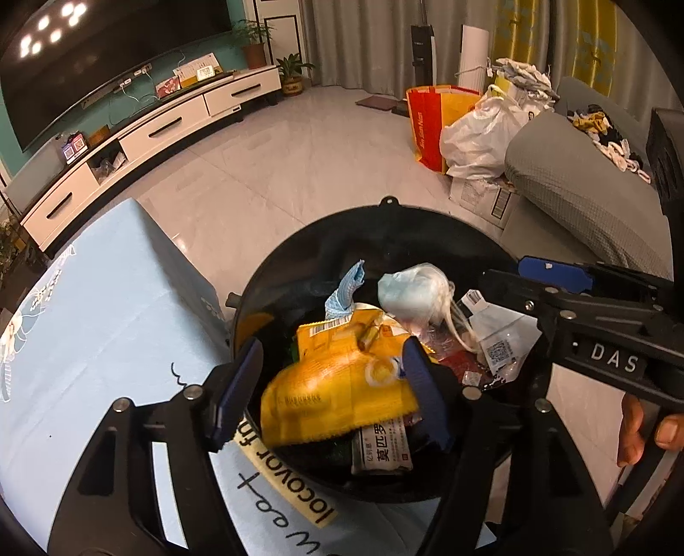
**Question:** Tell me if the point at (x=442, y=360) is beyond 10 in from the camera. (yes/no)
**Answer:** no

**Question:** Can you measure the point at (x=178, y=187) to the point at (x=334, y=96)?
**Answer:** That's roughly 1398 mm.

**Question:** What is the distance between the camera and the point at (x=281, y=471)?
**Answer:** Depth: 111 mm.

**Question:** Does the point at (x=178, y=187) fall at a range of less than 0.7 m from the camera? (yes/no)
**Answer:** no

